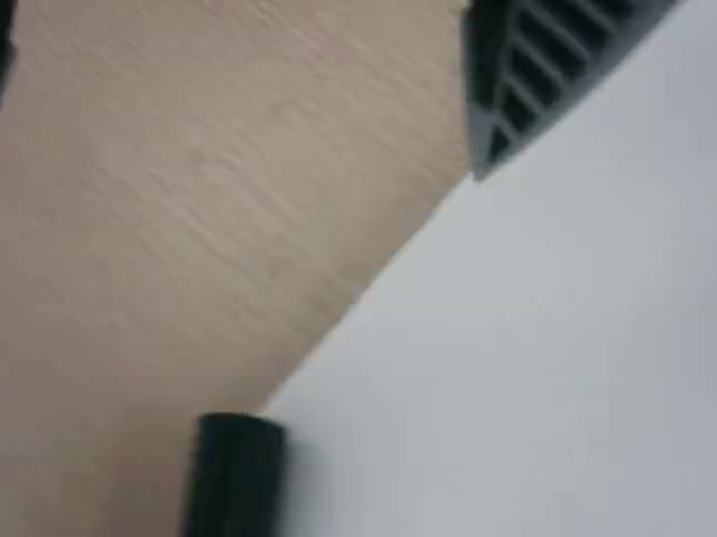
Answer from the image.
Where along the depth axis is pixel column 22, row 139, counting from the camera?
0.159m
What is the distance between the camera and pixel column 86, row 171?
0.166m
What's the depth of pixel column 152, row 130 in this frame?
0.169m
